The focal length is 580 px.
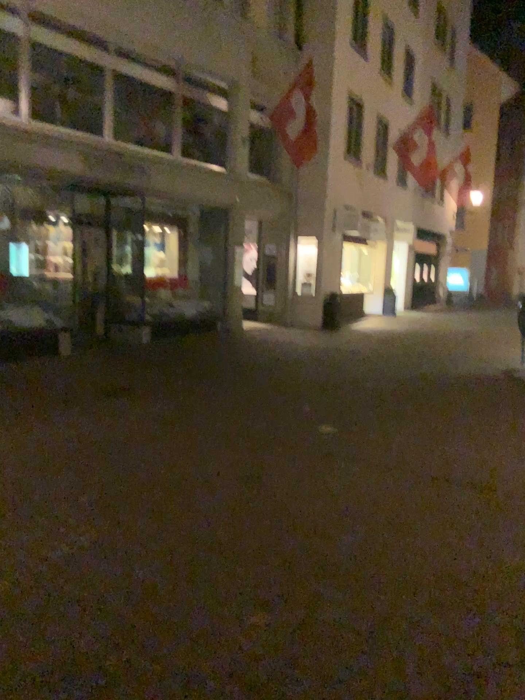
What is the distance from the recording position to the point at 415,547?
3229 mm

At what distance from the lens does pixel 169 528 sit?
3639mm

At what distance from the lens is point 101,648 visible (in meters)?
2.47

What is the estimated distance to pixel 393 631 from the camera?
97.6 inches

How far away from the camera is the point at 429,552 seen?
3.16m

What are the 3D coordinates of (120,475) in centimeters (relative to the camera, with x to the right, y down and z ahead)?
(-113, 107, 466)

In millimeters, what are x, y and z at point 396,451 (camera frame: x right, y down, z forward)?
(1150, 927, 4938)

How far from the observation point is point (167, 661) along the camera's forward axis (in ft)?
7.78

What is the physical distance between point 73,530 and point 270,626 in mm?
1649

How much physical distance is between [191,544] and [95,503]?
1046 millimetres

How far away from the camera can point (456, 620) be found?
2.54 m

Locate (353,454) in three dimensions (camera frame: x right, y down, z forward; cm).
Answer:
(77, 95, 492)

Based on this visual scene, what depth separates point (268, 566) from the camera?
3.09 meters

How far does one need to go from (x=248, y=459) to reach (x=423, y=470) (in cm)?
143

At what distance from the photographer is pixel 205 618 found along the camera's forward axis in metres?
2.65
